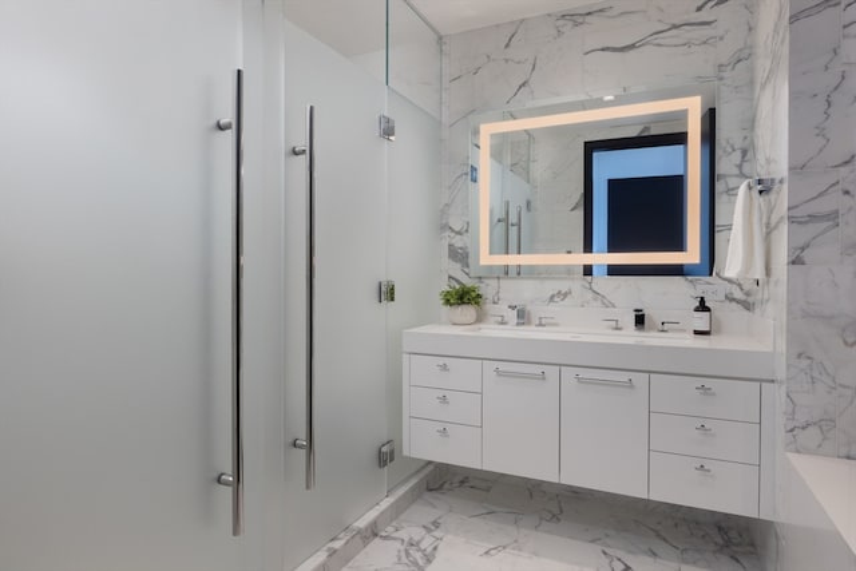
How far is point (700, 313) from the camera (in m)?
2.057
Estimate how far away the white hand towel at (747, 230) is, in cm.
173.4
